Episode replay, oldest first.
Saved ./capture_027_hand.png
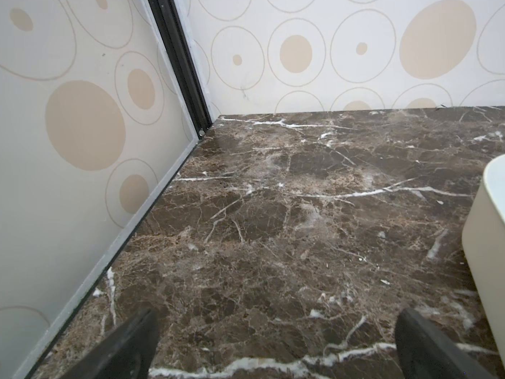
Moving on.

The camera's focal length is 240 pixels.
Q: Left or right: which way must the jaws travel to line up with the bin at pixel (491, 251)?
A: right
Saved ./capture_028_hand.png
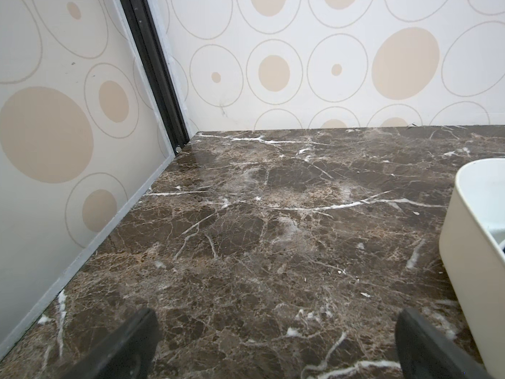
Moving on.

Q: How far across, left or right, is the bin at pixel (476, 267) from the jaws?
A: 12.9cm right
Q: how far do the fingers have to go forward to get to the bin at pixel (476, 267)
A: 5.3cm
